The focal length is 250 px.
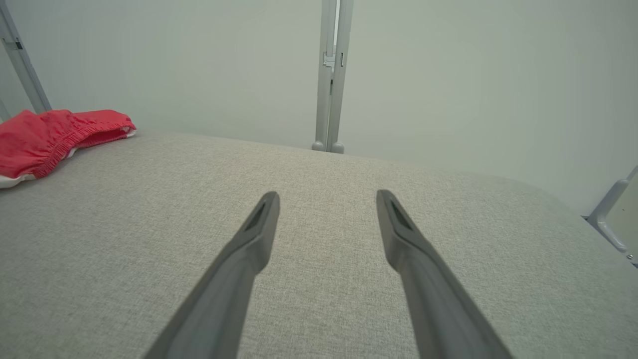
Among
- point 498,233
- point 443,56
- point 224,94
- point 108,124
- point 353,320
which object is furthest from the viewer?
point 224,94

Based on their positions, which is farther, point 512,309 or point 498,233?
point 498,233

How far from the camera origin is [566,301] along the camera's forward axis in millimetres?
209

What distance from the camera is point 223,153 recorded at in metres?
0.390

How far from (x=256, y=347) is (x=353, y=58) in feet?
2.124

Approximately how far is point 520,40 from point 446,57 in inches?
6.59

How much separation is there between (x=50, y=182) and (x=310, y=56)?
568 millimetres

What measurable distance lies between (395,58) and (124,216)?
0.642 m

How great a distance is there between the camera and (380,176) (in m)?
0.363

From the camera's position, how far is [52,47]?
69.3cm

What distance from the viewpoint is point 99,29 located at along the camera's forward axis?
26.01 inches

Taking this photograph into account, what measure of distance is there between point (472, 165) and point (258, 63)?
67.3 centimetres

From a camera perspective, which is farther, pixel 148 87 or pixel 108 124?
pixel 148 87

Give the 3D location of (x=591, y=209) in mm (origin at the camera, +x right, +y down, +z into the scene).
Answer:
(844, 97, 720)

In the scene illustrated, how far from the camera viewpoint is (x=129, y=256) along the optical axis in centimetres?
21.5

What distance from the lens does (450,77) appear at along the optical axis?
620 mm

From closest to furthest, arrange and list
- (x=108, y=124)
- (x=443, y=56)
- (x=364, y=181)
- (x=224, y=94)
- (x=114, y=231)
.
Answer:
(x=114, y=231)
(x=364, y=181)
(x=108, y=124)
(x=443, y=56)
(x=224, y=94)

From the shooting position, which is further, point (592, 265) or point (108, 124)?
point (108, 124)

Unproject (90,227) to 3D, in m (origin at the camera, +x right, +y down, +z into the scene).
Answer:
(-0.229, 0.050, 0.240)

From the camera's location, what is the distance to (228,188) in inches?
12.14

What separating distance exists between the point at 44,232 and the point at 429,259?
344 millimetres

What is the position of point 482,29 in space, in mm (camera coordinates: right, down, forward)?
(387, -351, 565)

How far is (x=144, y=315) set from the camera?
175mm
